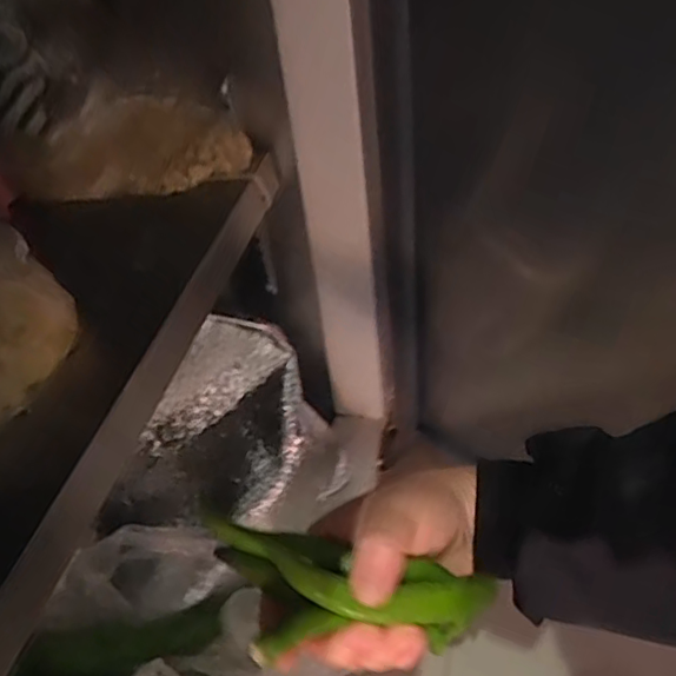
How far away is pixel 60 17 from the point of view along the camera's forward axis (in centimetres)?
54.3

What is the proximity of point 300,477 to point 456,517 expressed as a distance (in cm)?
27.0

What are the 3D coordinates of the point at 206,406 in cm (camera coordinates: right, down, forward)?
(-11.1, 6.1, 60.8)

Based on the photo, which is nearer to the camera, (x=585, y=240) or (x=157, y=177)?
(x=157, y=177)

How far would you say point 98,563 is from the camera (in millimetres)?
508

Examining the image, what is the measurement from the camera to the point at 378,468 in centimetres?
77.4

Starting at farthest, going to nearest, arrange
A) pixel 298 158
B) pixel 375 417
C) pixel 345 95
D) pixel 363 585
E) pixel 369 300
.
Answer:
pixel 375 417 → pixel 369 300 → pixel 298 158 → pixel 345 95 → pixel 363 585

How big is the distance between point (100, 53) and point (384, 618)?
1.494 ft

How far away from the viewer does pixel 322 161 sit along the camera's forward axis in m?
0.575

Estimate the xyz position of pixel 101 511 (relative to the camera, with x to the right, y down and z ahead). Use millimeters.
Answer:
(-200, 150, 602)

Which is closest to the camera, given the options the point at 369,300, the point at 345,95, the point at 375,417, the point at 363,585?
the point at 363,585

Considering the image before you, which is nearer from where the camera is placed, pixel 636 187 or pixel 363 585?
pixel 363 585

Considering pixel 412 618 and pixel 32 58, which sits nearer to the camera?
pixel 412 618

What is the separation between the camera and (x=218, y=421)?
0.611m

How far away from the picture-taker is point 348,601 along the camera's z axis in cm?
30.4

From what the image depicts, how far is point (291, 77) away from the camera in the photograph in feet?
1.745

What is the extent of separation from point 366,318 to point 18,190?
306 millimetres

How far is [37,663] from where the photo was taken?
454 millimetres

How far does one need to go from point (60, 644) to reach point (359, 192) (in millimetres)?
401

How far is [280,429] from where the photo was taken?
0.594 meters

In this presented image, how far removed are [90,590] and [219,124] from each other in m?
0.352

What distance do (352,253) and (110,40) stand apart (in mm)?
237

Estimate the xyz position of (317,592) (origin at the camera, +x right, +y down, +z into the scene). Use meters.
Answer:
(-0.009, 0.115, 0.304)
